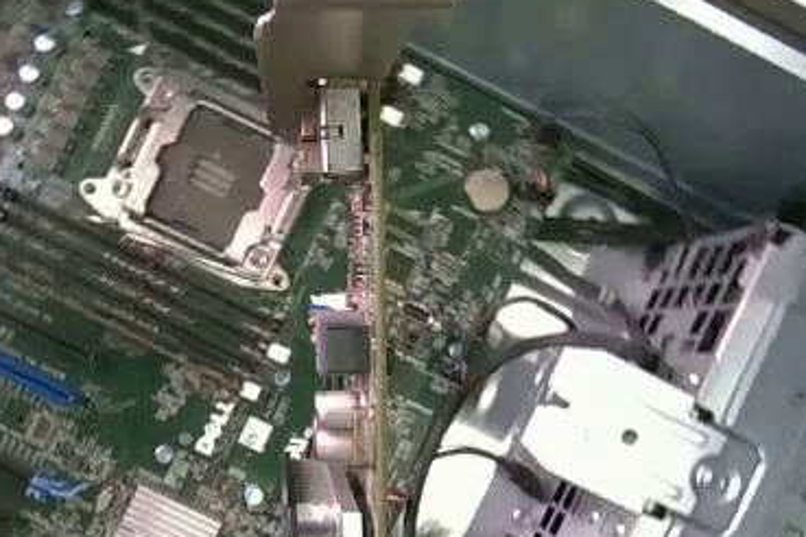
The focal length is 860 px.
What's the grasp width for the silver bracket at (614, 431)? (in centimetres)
4.7 centimetres
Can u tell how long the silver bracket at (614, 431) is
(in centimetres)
8.4 centimetres
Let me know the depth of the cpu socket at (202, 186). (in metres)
0.385 metres
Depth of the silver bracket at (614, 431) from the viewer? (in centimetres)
31.3 centimetres
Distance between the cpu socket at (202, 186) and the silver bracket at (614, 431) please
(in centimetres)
20.2 centimetres
